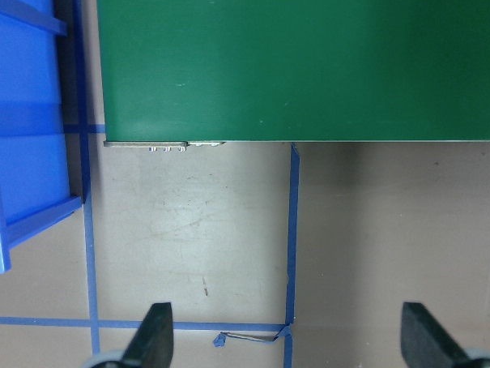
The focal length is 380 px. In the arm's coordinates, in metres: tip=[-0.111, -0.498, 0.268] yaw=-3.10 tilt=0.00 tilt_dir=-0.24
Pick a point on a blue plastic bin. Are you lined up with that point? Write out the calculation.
Blue plastic bin: pixel (36, 199)
Spot straight below the gripper: (275, 198)
Gap right in the image ≈ -0.233 m
Gap up in the image ≈ 0.016 m
Image right, in the arm's axes = (cos(yaw), sin(yaw)) = (cos(-3.10), sin(-3.10)) = (-0.999, -0.042)
Image up, in the arm's axes = (-sin(yaw), cos(yaw)) = (0.042, -0.999)
Move = gap right × image right + gap up × image up = -0.233 × (-0.999, -0.042) + 0.016 × (0.042, -0.999) = (0.233, -0.006) m
New position = tip + move = (-0.111, -0.498) + (0.233, -0.006) = (0.122, -0.504) m
Length of the move = √(0.233² + (-0.006)²) = 0.233 m
Lined up (within 0.02 m)? 0.233 ≥ 0.02, so no
